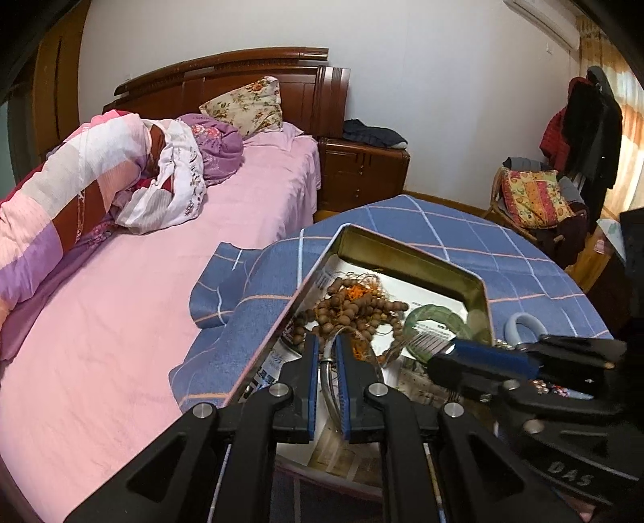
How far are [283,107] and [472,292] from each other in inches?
58.22

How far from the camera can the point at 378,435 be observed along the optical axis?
64 mm

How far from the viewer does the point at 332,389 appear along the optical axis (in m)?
0.147

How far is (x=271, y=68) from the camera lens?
107.7cm

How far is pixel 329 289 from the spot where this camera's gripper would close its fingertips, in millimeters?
68

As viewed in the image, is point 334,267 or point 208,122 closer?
point 334,267

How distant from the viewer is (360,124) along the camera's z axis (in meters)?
1.411

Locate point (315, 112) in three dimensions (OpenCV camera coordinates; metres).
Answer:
(-0.050, -0.974, 1.226)

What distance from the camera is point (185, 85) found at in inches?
42.72

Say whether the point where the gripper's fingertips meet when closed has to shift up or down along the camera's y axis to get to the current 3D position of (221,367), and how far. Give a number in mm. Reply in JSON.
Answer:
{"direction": "down", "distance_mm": 29}

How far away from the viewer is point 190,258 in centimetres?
45.9

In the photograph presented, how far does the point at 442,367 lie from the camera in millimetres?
110

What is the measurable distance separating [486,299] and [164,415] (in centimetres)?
38.5

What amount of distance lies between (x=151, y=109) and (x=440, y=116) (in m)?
2.087

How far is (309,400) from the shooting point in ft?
0.247

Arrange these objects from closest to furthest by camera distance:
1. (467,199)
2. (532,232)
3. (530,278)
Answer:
(530,278) < (532,232) < (467,199)

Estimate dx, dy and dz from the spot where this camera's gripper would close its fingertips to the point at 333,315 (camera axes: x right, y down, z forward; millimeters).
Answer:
(7, -8, 45)

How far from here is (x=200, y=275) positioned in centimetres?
42.6

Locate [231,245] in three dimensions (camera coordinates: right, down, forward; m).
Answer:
(-0.191, -0.066, 0.482)

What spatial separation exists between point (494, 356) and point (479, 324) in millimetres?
90

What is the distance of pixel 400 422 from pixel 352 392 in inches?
0.85

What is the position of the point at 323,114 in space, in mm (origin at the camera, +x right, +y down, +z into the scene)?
(-2, -960, 1230)

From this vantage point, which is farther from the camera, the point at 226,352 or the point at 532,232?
the point at 532,232

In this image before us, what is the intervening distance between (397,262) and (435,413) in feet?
0.584

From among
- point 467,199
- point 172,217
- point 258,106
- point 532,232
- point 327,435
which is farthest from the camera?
point 467,199

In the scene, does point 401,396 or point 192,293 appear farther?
point 192,293

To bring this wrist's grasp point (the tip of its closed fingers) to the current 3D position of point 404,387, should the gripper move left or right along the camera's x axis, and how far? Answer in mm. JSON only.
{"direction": "right", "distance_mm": 59}
